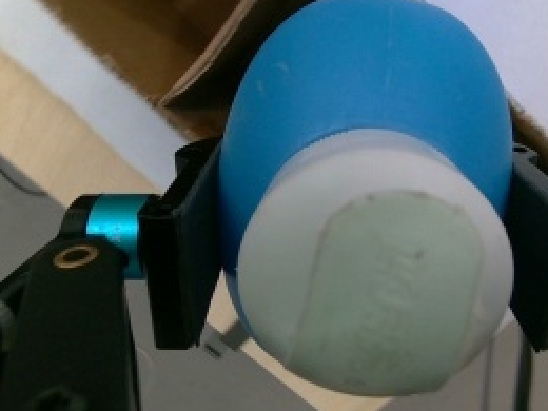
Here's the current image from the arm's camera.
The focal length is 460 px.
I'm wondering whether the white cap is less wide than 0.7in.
no

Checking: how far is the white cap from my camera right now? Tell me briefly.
Close to 2.5in.

